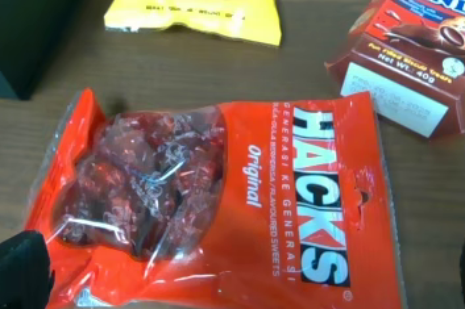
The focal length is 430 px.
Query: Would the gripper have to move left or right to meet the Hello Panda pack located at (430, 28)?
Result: right
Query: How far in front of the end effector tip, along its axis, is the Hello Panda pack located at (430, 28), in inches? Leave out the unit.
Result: 6.2
